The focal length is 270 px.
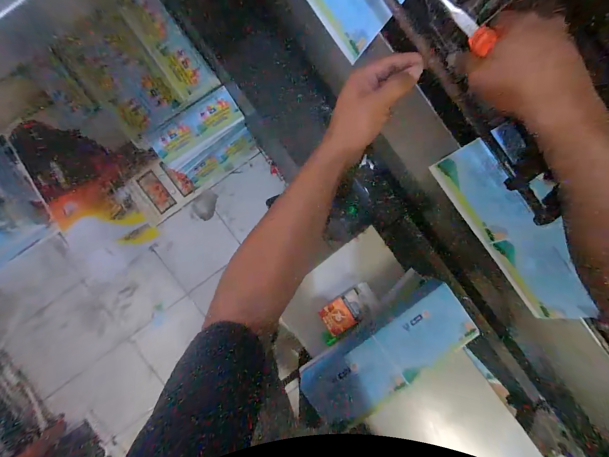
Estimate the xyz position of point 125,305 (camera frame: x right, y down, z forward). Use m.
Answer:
(-0.781, 0.335, 1.196)

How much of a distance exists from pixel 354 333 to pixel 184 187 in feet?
3.204

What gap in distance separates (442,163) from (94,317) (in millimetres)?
1446

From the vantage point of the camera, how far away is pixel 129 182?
1.150 meters

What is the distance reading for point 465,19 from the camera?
276mm

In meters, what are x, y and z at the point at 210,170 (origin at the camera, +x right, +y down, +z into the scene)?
(-0.400, -0.248, 1.168)

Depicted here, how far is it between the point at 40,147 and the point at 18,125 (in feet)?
0.302

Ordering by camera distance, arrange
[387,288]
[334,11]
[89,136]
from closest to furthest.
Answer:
[334,11], [387,288], [89,136]

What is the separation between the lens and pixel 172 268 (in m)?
1.183

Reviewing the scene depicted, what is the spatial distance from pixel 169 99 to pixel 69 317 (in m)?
1.048

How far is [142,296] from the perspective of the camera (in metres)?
1.189

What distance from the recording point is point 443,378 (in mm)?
638

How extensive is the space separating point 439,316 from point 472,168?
25.1 cm

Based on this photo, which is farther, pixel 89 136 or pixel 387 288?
pixel 89 136

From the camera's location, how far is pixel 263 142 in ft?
3.749

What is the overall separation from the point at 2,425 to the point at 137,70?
1.621 meters

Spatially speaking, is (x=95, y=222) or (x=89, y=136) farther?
(x=95, y=222)

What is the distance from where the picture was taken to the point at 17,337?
1.168m

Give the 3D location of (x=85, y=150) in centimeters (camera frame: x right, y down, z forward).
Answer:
(-88.0, -31.2, 109.9)

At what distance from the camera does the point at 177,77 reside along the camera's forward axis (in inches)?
35.15

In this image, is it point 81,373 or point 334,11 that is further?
point 81,373

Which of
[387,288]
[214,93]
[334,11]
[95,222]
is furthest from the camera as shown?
[95,222]

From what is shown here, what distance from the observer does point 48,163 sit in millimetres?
1101
